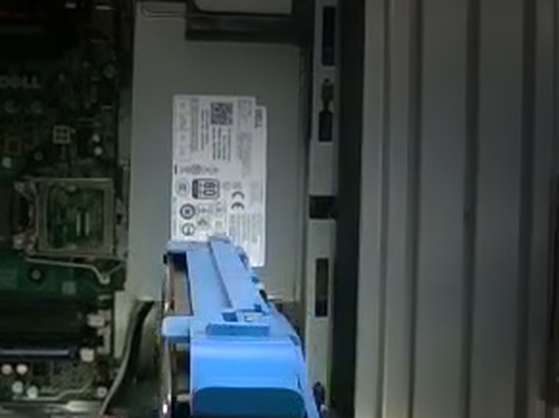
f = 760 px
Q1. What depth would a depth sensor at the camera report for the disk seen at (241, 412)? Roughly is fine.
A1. 0.12 metres.

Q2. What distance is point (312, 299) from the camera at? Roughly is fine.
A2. 0.35 metres.

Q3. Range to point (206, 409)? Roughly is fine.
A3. 0.12 metres.

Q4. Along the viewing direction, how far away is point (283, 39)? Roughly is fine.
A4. 0.35 metres.

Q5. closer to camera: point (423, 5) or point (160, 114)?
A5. Point (160, 114).

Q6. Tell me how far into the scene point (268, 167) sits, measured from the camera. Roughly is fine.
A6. 0.35 metres.

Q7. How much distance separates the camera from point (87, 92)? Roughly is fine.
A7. 0.47 metres.

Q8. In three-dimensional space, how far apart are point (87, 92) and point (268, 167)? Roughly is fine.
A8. 0.17 metres.

